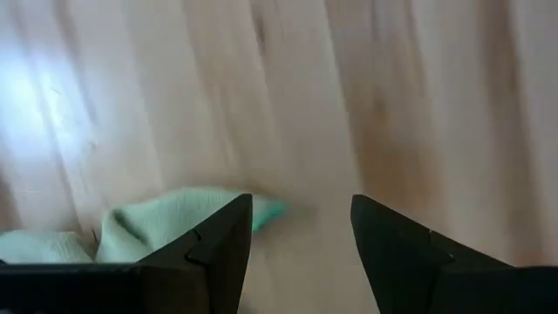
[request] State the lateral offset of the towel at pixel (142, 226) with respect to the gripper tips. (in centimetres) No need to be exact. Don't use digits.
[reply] Ten centimetres left.
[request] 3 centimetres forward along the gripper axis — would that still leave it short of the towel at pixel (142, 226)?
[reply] Yes.
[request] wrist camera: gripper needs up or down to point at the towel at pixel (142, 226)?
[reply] Down.
